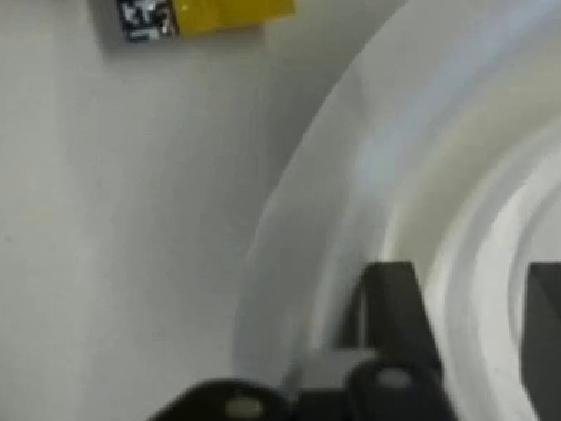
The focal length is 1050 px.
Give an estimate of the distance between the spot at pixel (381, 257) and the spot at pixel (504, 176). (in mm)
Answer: 29 mm.
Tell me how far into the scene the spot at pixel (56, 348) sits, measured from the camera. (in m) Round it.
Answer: 0.20 m.
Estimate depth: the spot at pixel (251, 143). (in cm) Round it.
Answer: 19 cm.
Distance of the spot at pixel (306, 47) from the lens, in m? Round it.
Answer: 0.18 m.
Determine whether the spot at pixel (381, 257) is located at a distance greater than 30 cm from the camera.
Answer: No.
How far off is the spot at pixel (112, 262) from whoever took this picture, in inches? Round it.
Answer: 8 in.
